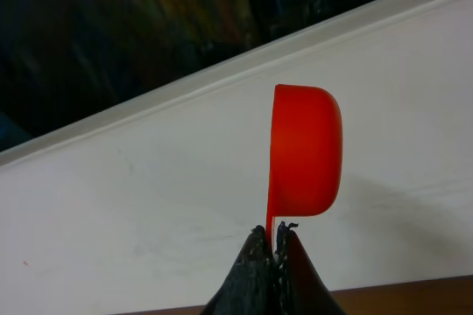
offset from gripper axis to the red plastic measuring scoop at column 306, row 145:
right: 13 mm, up: 35 mm
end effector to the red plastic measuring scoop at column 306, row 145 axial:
16 mm
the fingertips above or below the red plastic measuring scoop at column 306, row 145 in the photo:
below
